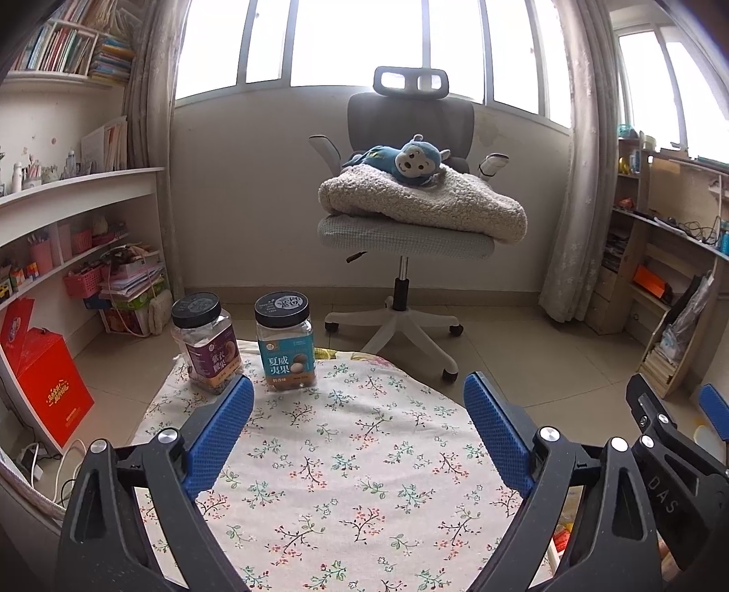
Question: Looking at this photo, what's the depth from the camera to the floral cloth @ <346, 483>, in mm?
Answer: The camera is 325 millimetres from the floral cloth @ <346, 483>.

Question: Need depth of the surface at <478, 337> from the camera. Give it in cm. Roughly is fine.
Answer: 116 centimetres, roughly.

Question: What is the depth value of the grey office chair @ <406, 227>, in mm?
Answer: The camera is 665 millimetres from the grey office chair @ <406, 227>.

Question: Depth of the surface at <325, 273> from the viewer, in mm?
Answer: Around 1358 millimetres.

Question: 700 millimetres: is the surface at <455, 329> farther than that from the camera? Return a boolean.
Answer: True

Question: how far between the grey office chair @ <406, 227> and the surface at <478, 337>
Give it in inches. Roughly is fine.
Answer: 29 inches or so.

